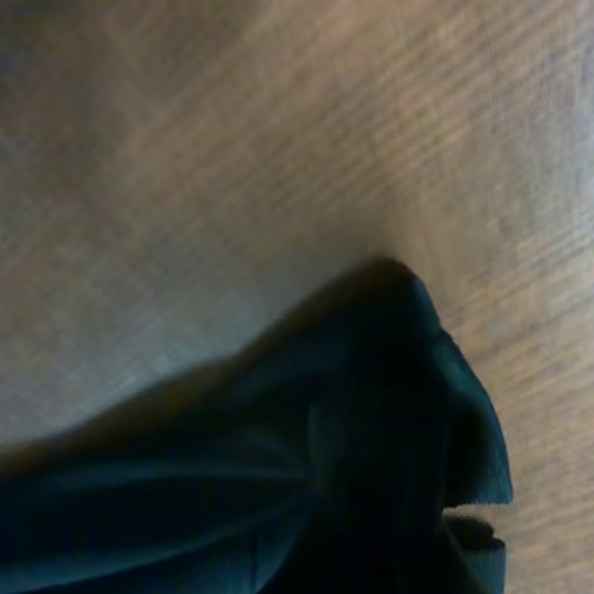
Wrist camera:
how far left-right is the black cloth at (277, 498) relative to the hand
[mm] From here, 18 millimetres left.
If I want the jaws centered on the black cloth at (277, 498) vertically in the wrist view, how far up or down do I go (mm)? You need 6 millimetres down.
